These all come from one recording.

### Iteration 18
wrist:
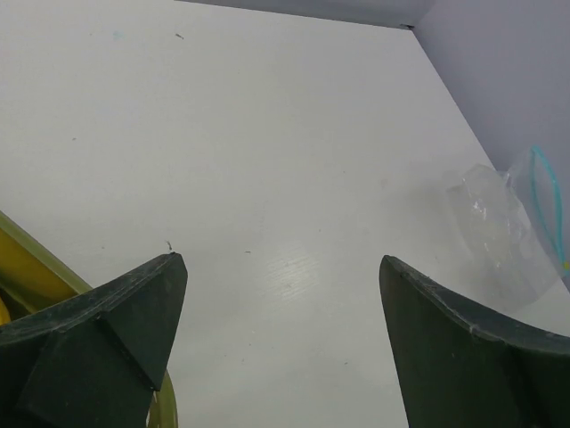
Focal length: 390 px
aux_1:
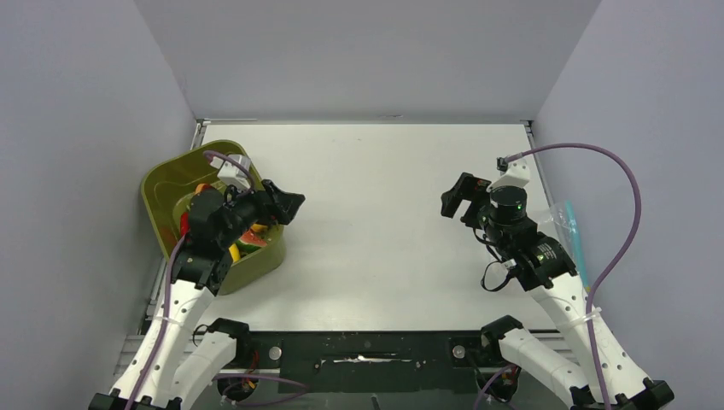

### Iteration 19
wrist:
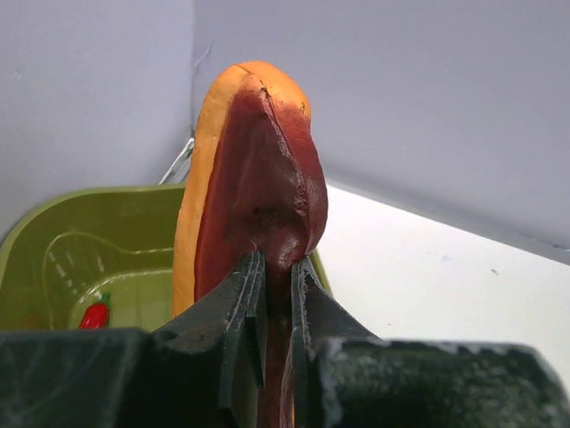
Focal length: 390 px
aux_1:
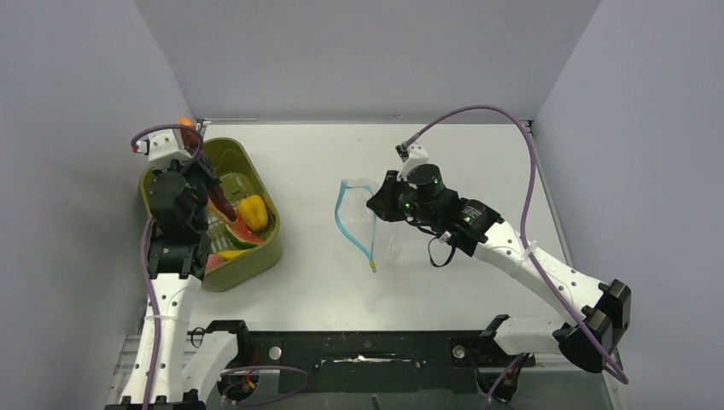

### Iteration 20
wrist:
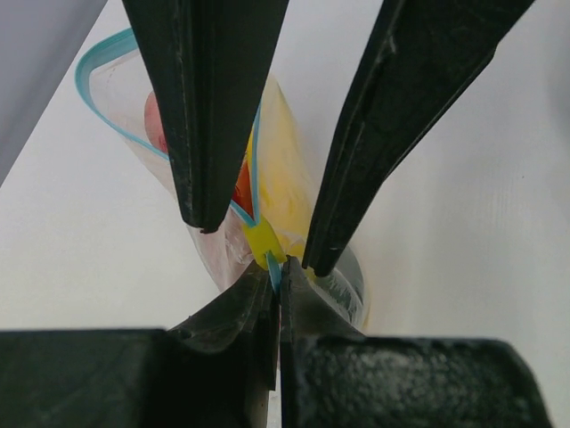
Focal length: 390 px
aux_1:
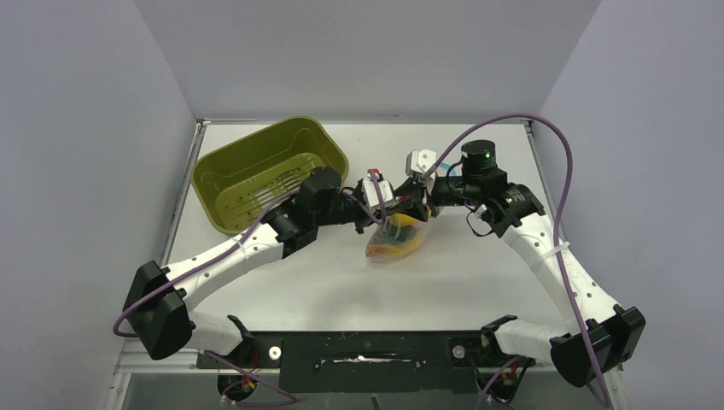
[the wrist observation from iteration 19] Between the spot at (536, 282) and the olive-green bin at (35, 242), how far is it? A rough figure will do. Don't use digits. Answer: seventy centimetres
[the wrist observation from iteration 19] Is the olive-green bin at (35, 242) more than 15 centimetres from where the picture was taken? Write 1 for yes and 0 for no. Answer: 1
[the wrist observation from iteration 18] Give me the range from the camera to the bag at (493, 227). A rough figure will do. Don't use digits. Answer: sixty-eight centimetres
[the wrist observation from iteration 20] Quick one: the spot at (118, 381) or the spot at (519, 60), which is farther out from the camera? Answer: the spot at (519, 60)
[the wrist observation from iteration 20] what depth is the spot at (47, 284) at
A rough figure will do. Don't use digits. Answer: forty-five centimetres
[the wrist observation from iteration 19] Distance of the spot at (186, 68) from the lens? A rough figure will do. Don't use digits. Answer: sixty centimetres
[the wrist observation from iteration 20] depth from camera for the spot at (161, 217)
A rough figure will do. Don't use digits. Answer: forty-five centimetres
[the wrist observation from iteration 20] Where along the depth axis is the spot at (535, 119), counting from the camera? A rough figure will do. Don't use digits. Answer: forty centimetres
